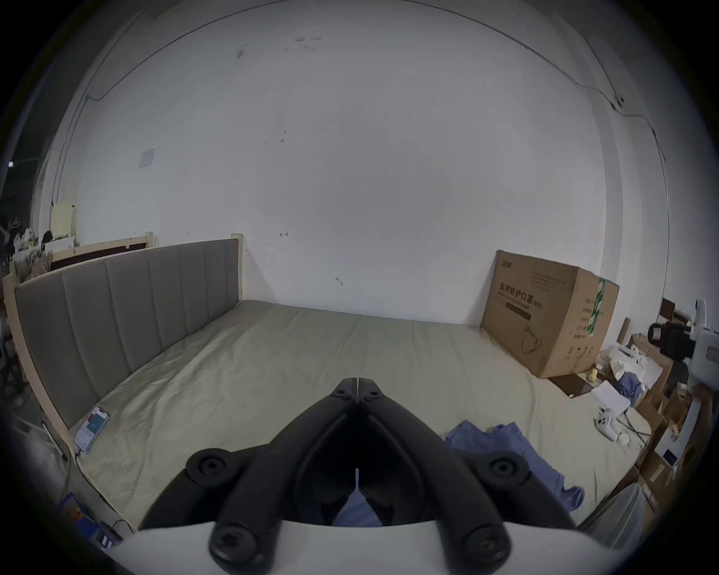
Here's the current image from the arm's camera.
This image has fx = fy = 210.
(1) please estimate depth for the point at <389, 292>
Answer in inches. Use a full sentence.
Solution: Seen from the camera, the point at <389, 292> lies at a depth of 46.8 inches.
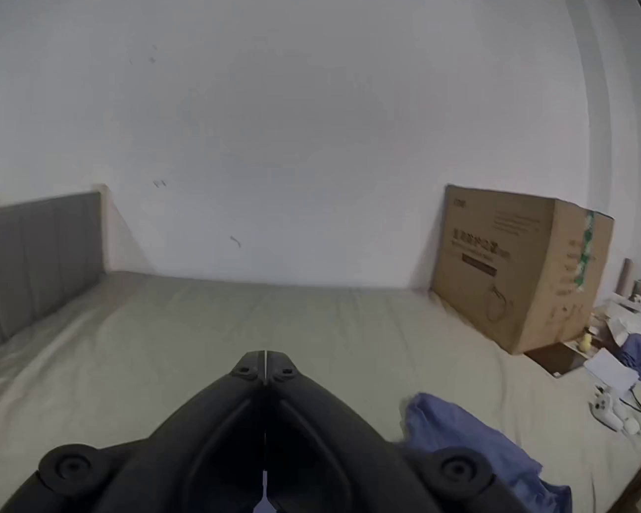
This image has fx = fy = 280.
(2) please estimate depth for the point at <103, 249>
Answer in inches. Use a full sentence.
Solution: Seen from the camera, the point at <103, 249> lies at a depth of 37.5 inches.
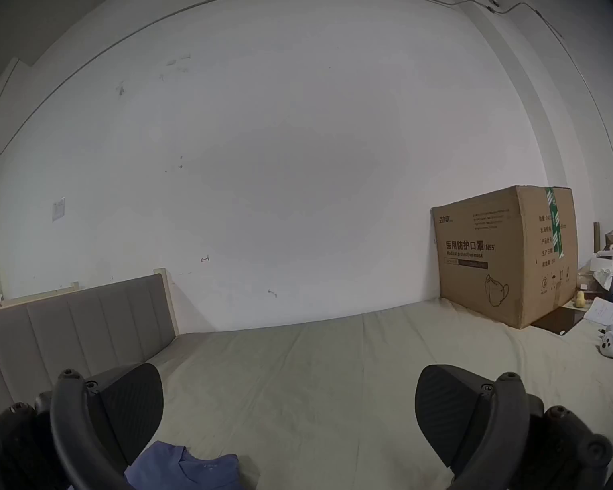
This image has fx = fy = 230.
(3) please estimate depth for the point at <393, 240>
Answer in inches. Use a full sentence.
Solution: Seen from the camera, the point at <393, 240> lies at a depth of 45.6 inches.
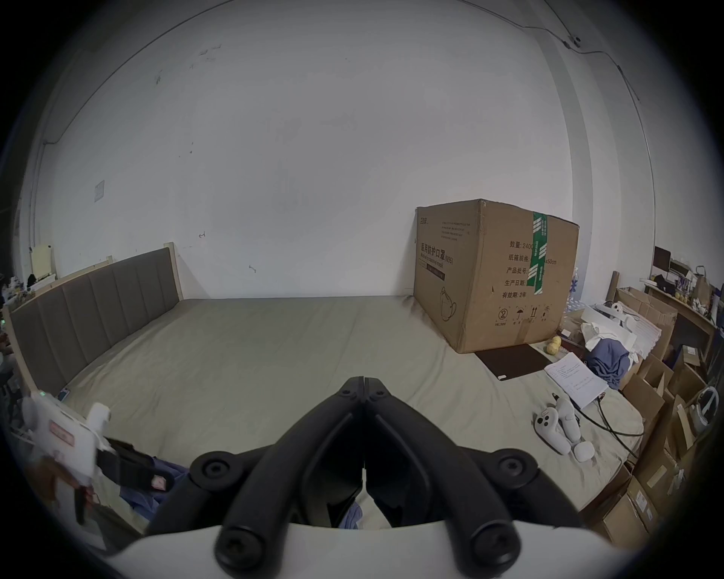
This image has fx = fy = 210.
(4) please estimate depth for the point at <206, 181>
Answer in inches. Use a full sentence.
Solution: Seen from the camera, the point at <206, 181> lies at a depth of 36.9 inches.
